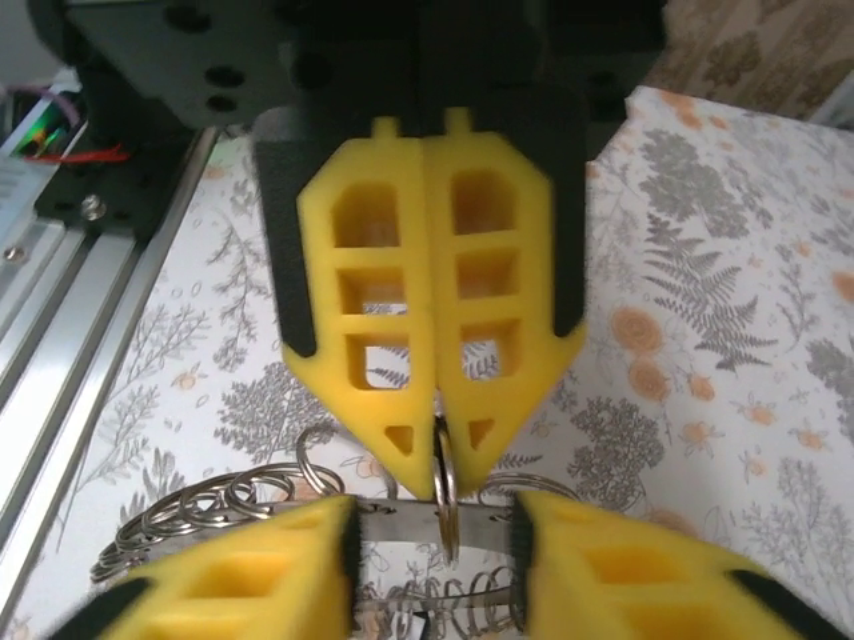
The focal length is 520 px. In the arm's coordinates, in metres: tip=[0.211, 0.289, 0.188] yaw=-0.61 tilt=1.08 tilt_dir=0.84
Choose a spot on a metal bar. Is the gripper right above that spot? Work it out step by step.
Metal bar: at (63, 452)
Going straight down, the gripper lands at: (437, 517)
Offset right in the image ≈ -0.143 m
Offset up in the image ≈ 0.072 m
Image right, in the arm's axes = (cos(yaw), sin(yaw)) = (cos(-0.61), sin(-0.61)) = (0.820, -0.573)
Image up, in the arm's axes = (-sin(yaw), cos(yaw)) = (0.573, 0.820)
Move = offset right × image right + offset up × image up = -0.143 × (0.820, -0.573) + 0.072 × (0.573, 0.820) = (-0.076, 0.141) m
Target = tip + move = (0.211, 0.289) + (-0.076, 0.141) = (0.135, 0.430) m
Distance to move = √((-0.076)² + 0.141²) = 0.160 m
Lined up (within 0.02 m)? 0.160 ≥ 0.02, so no
